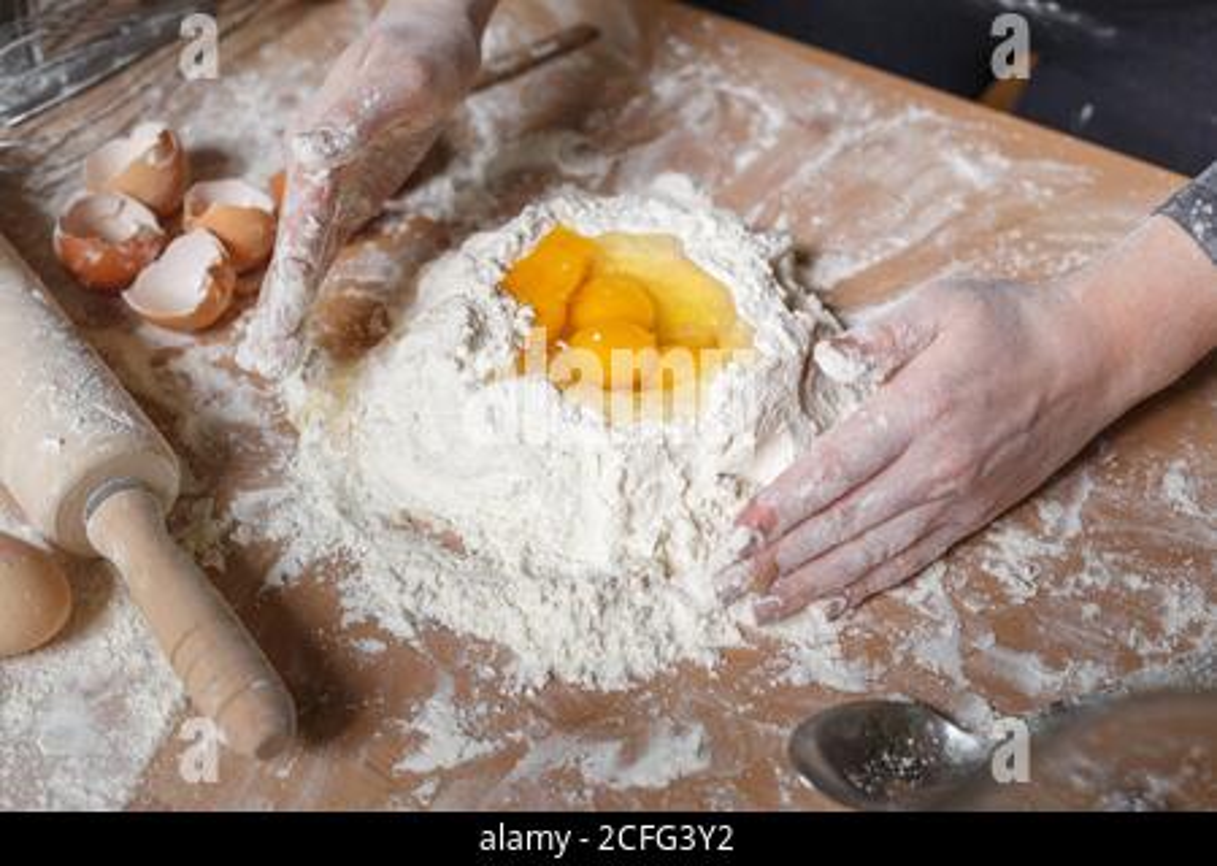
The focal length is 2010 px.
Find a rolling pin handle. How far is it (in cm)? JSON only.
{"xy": [193, 623], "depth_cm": 68.1}
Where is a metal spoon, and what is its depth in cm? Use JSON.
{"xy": [885, 756], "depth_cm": 70.1}
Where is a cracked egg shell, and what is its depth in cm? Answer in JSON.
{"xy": [106, 242], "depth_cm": 85.3}
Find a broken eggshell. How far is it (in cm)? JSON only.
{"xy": [185, 285], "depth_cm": 84.3}
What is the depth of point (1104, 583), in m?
0.771
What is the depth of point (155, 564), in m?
0.700
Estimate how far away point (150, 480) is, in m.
0.738
